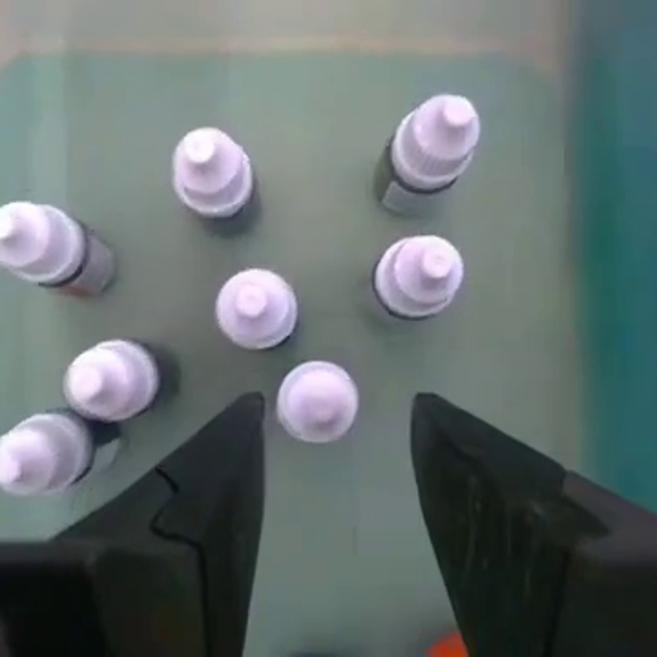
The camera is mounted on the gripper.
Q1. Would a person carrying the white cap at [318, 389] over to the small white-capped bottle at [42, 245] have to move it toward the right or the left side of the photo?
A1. Left.

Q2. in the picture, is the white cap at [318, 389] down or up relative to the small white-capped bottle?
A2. Down.

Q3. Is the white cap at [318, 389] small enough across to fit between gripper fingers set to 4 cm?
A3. Yes.

